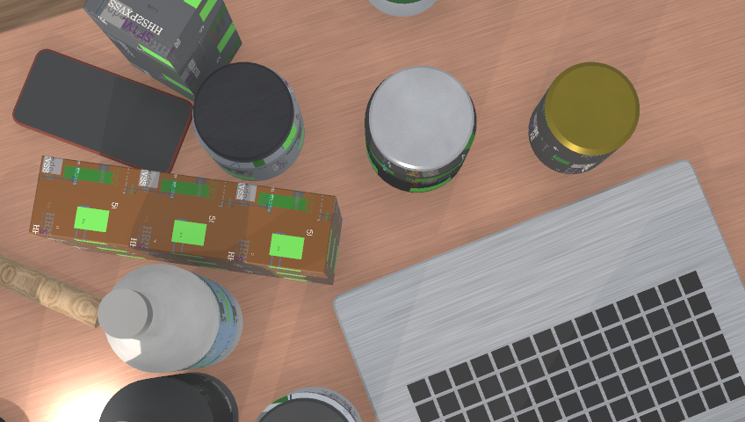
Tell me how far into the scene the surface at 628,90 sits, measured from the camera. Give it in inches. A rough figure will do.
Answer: ~36 inches.
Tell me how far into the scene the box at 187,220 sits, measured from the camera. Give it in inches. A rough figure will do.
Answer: ~33 inches.
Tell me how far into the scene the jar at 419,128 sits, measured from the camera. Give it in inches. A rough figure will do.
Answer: ~35 inches.
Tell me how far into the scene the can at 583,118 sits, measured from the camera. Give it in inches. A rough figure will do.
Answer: ~36 inches.
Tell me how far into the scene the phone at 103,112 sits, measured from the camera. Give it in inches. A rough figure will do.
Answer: ~40 inches.
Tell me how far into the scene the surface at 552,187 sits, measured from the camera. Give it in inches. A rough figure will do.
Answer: ~40 inches.
